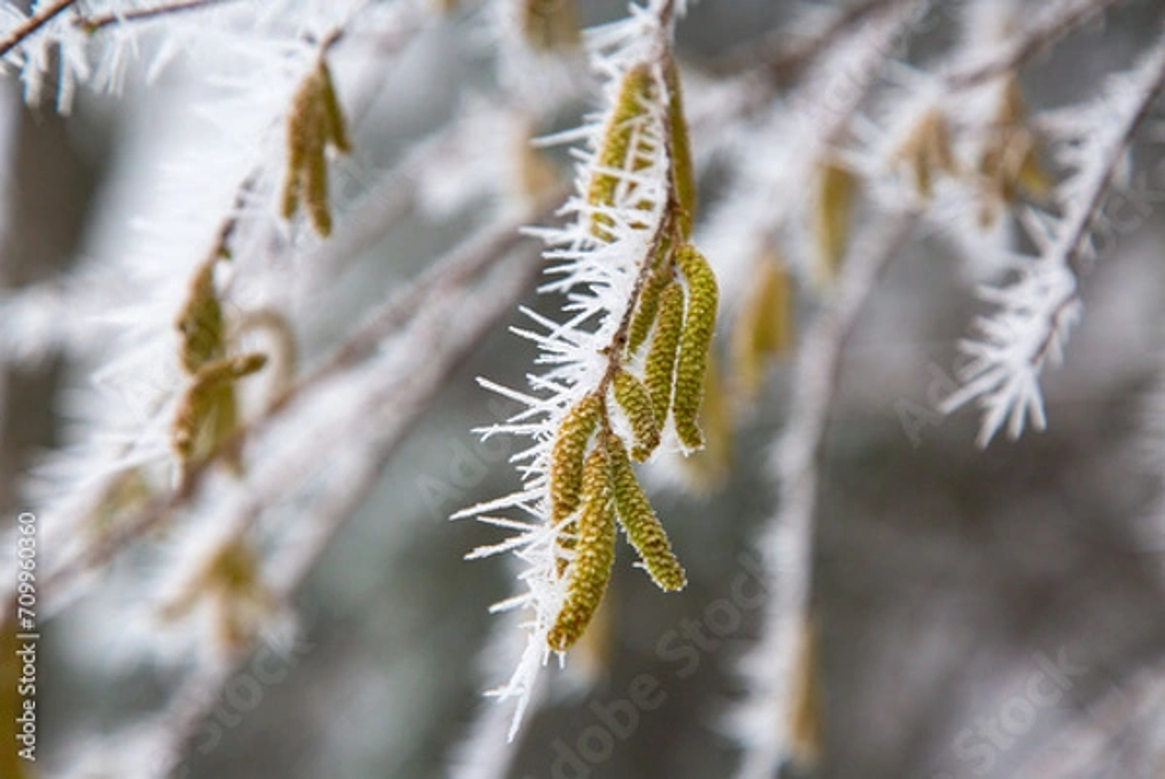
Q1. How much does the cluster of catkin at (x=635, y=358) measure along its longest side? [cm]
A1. 6.7

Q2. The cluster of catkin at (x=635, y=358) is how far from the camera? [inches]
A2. 7.3

